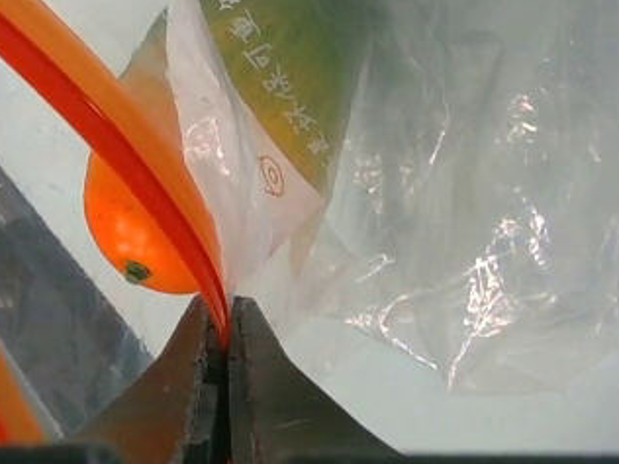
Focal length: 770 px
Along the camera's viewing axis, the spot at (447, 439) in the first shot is 29 centimeters out.
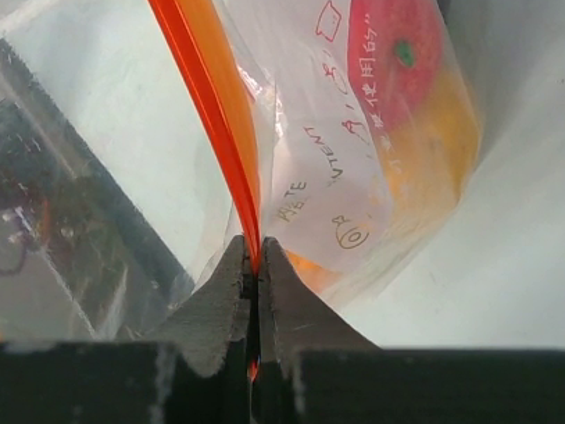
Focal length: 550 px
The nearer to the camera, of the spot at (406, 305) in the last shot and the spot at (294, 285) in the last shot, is the spot at (294, 285) in the last shot.
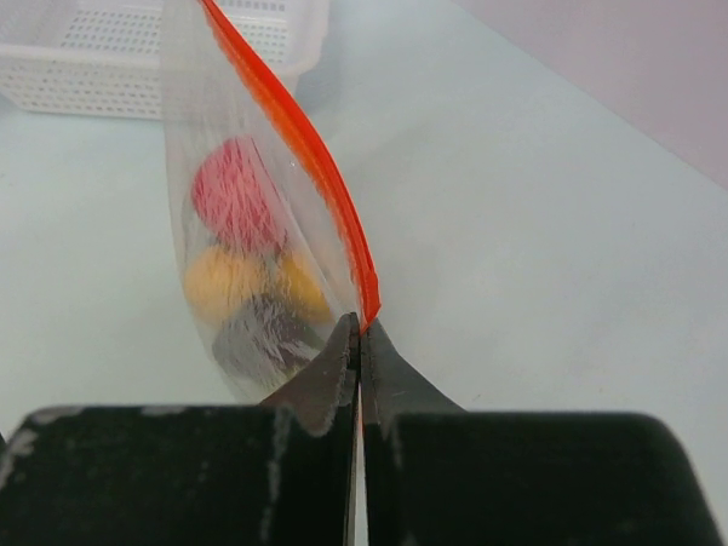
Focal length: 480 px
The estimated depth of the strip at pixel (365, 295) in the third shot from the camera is 14 centimeters.
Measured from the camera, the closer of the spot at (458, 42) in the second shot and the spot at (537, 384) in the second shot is the spot at (537, 384) in the second shot.
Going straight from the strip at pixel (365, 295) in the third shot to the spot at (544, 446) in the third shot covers 11 centimeters.
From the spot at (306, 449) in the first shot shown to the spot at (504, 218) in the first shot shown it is 17 centimeters.
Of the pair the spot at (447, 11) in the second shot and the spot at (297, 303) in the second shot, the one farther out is the spot at (447, 11) in the second shot.
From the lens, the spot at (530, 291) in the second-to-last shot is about 30 centimeters away.
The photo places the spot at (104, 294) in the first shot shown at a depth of 47 centimeters.
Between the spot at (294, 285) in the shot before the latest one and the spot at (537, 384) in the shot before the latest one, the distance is 7 centimeters.
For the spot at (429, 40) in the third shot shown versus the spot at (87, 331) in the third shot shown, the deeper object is the spot at (429, 40) in the third shot shown.
